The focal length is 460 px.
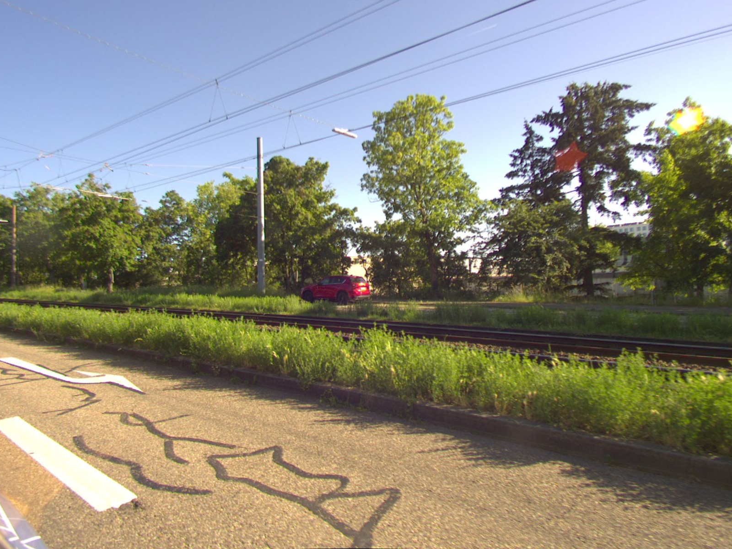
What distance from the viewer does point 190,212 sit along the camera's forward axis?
60.0 metres

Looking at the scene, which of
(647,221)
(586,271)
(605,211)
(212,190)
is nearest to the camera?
(586,271)

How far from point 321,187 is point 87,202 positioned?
75.3ft

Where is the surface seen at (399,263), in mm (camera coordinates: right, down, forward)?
(2565, -831, 35401)

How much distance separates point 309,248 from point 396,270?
7.08m

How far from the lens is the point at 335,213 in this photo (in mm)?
35355

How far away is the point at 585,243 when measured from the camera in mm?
28799

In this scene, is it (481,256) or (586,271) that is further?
(586,271)

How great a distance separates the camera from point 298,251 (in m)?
40.5

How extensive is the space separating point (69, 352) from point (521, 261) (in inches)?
917

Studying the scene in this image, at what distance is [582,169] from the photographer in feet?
109

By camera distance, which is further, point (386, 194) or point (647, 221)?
point (647, 221)

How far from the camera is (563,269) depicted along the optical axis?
3126cm

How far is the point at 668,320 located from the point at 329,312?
10.2 metres

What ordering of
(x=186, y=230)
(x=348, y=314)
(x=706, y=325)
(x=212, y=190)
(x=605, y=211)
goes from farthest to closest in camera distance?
(x=212, y=190), (x=186, y=230), (x=605, y=211), (x=348, y=314), (x=706, y=325)

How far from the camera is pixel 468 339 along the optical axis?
10.3 meters

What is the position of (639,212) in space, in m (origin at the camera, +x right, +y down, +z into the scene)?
(22.58, -4.94, 38.15)

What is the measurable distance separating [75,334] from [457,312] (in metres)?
10.3

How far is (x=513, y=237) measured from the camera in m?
27.9

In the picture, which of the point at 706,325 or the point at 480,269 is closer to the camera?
the point at 706,325

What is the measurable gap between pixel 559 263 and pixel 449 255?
24.0 ft

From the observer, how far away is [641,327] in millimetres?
10667

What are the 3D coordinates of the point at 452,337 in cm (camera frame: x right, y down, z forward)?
(200, 141, 1058)
